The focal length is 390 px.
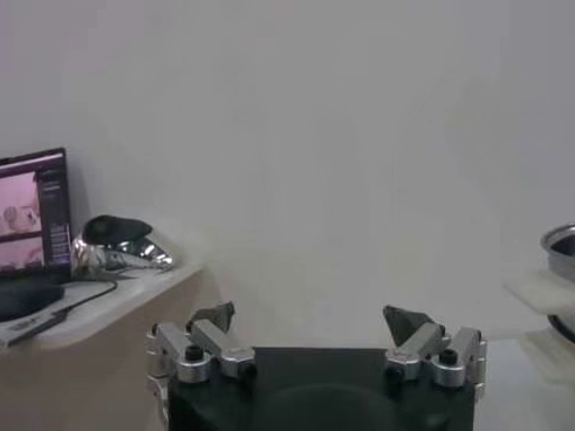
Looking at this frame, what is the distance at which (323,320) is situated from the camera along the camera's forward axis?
716 millimetres

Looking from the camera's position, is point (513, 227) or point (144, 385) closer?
point (513, 227)

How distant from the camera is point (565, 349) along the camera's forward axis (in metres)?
0.322

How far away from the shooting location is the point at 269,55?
69.1cm

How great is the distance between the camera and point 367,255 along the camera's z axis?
68.8 cm

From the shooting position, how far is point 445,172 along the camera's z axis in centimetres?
64.7

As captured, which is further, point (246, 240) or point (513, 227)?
point (246, 240)

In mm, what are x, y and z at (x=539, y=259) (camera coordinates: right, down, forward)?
(420, 73, 628)

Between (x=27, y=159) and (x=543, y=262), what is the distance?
0.989 metres

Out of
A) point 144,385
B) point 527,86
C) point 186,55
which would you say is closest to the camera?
point 527,86

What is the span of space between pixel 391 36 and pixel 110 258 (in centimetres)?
62.3

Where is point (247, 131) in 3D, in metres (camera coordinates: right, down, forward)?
(-0.073, -0.154, 0.713)

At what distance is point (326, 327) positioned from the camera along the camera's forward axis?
0.716 meters

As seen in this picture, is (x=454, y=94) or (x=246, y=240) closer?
(x=454, y=94)

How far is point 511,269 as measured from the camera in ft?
2.098

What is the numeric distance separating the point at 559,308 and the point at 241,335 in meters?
0.575

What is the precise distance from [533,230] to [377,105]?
33.2cm

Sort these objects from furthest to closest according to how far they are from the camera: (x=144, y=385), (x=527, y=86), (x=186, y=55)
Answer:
(x=144, y=385)
(x=186, y=55)
(x=527, y=86)

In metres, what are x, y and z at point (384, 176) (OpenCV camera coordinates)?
(0.170, -0.068, 0.668)

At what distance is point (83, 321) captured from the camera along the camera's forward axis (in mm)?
440

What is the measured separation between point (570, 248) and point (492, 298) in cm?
27.8

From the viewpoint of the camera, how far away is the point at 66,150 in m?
0.797

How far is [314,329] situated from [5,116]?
30.73 inches
